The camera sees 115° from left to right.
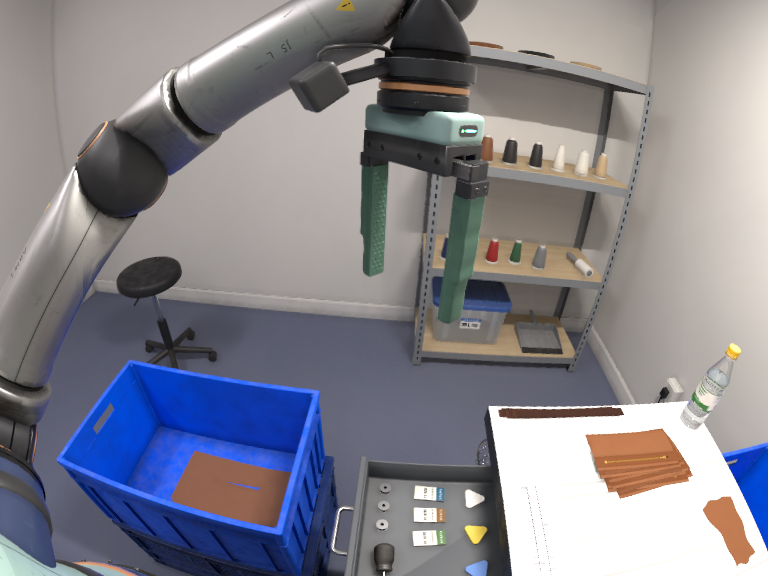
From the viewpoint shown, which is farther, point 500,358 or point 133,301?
point 133,301

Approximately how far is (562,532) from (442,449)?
3.420 ft

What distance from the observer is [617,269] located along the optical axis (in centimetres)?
187.1

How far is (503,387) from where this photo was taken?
5.933 ft

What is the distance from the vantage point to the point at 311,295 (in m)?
2.248

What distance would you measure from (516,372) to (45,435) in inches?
96.03

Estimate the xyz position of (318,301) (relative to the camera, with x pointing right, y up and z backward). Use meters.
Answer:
(-0.388, -0.080, -2.251)

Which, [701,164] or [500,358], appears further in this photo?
[500,358]

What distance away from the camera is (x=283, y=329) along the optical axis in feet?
7.033

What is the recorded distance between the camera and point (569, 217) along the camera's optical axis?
1882 mm

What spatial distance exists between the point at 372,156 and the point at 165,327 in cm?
179.5

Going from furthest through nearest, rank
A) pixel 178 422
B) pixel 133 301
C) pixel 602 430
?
pixel 133 301 > pixel 178 422 > pixel 602 430

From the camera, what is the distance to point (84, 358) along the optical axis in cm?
174.2

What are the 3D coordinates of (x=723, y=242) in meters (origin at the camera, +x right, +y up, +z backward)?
(1.278, 0.171, -1.038)

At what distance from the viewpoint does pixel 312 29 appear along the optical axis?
7.82 inches

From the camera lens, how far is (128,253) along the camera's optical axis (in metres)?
2.194

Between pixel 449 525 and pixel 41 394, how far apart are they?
0.652 m

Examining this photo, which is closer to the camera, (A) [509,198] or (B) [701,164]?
(B) [701,164]

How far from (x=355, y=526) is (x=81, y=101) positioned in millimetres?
2656

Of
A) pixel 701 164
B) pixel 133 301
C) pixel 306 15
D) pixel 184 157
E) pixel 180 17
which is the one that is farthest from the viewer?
pixel 133 301

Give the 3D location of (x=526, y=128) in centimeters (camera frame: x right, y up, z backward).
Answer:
(69.6, 77.9, -167.5)

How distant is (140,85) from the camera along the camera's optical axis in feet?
5.375

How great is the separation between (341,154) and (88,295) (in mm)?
2173
